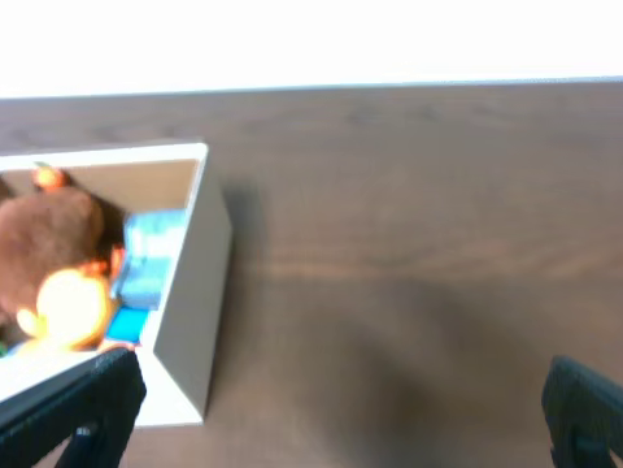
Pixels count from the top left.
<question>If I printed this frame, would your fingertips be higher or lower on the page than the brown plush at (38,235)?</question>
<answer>lower</answer>
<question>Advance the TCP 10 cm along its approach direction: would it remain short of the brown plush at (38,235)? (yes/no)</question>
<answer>yes</answer>
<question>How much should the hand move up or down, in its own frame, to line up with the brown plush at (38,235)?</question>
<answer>down: 5.5 cm</answer>
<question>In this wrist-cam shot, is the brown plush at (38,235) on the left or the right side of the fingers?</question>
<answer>left</answer>
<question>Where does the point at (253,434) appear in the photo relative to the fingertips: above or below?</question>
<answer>below</answer>
